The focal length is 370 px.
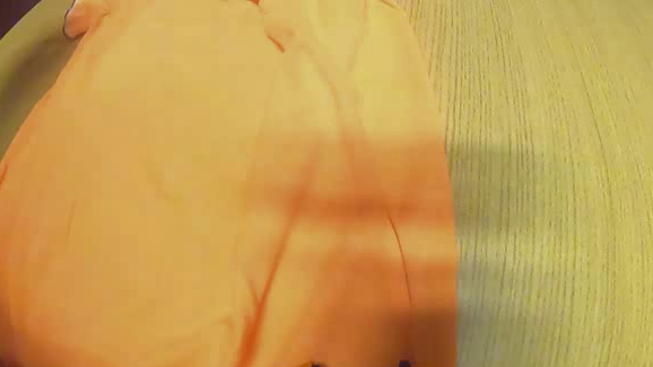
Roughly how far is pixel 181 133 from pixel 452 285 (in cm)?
16.3

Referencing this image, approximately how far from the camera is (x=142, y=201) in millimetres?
171

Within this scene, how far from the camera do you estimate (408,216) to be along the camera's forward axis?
157 mm

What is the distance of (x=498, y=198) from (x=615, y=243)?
72 millimetres

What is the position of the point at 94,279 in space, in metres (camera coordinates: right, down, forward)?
(-0.121, 0.052, 0.153)

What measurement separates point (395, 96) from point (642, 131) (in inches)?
6.61

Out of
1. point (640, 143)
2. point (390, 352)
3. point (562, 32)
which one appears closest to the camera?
point (390, 352)

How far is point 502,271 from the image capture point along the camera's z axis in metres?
0.143

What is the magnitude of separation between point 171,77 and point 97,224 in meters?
0.112

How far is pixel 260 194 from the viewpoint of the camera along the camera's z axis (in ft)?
0.545

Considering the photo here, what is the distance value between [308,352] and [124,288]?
0.096 m

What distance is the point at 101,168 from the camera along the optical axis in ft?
0.599

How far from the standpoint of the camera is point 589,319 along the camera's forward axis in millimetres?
126

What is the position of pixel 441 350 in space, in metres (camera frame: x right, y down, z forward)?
(0.047, 0.078, 0.129)

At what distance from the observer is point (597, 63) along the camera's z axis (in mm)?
196

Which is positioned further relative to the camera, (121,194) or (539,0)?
(539,0)

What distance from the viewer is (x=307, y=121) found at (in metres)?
0.182

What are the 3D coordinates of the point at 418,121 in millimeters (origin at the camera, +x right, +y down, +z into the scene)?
(47, -37, 179)

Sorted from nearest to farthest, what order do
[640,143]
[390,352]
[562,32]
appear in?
[390,352] < [640,143] < [562,32]

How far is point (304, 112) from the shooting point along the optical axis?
18.4 centimetres

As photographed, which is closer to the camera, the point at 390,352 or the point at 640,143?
the point at 390,352

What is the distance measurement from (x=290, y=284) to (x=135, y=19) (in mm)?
283

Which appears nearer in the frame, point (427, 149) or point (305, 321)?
point (305, 321)
